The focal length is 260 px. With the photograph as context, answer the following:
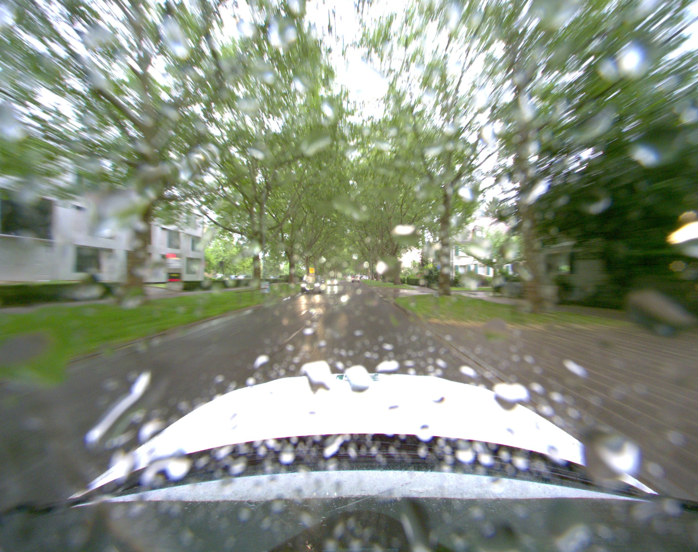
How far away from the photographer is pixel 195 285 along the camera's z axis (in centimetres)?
2373

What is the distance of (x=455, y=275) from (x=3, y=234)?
43.8 metres

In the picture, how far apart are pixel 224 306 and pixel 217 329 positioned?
5525 mm

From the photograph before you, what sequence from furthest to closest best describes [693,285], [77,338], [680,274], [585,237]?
[585,237] > [680,274] > [693,285] > [77,338]

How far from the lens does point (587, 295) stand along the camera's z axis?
1234cm

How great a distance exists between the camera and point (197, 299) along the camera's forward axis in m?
13.9

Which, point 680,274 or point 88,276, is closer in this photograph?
point 680,274

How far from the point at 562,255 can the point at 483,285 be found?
64.3ft

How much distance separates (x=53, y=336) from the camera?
19.8ft

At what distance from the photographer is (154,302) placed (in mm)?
11853

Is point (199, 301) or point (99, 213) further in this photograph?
point (99, 213)

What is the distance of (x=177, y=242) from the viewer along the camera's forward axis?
36.5m

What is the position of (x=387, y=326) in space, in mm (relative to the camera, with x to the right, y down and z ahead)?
(998, 1542, 7818)

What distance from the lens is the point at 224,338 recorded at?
6.27 meters

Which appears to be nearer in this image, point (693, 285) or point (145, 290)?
point (693, 285)

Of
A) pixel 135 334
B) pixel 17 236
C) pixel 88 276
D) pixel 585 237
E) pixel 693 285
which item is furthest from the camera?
pixel 88 276

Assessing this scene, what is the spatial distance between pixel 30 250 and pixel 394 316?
28027 mm

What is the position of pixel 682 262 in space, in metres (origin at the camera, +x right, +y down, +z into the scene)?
(12.44, -0.45, 9.90)

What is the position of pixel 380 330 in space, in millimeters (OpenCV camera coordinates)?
(752, 1549, 7287)

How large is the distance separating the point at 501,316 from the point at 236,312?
10238 millimetres

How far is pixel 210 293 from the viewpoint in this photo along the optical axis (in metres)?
18.8

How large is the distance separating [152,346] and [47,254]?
23854 mm

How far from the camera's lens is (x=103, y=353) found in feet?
17.9
